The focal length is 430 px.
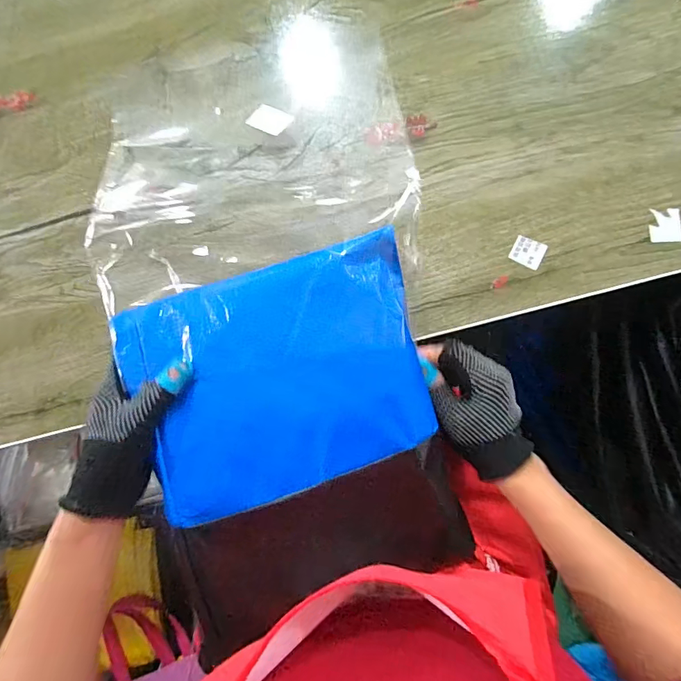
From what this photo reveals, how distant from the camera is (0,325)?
0.451m

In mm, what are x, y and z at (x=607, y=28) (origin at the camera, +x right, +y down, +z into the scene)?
(282, -330, 436)

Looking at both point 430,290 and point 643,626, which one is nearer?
point 643,626

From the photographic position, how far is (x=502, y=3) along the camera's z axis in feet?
1.450

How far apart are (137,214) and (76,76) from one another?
226 millimetres

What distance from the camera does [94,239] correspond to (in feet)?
1.261

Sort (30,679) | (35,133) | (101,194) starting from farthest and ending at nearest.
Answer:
(35,133), (101,194), (30,679)

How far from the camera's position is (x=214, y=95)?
45.8 cm

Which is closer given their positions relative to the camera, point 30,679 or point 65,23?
point 30,679

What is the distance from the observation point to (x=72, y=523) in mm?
321

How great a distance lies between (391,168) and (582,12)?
0.865 feet

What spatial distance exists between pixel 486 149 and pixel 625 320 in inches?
10.65

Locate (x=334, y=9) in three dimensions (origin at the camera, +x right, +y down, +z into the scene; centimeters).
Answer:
(-0.6, -36.6, 45.8)

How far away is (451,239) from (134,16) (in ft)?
1.467

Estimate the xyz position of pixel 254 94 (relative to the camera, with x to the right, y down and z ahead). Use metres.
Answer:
(-0.092, -0.266, 0.454)

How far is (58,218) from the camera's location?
18.18 inches

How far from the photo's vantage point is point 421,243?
1.411 feet

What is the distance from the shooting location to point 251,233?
1.464 feet

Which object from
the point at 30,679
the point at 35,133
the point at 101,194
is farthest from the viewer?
the point at 35,133

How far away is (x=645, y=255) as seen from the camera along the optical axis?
41.3cm

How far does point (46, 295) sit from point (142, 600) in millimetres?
593

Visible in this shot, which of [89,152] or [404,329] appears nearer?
[404,329]

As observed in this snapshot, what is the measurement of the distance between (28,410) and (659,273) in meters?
0.632
